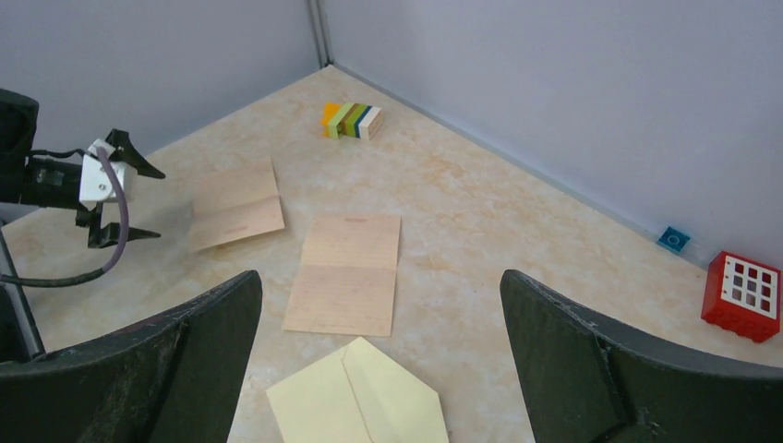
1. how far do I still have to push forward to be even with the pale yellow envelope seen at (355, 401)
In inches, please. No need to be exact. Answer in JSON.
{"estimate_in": 2}
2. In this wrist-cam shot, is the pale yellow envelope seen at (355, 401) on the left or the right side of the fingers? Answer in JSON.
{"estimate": "left"}
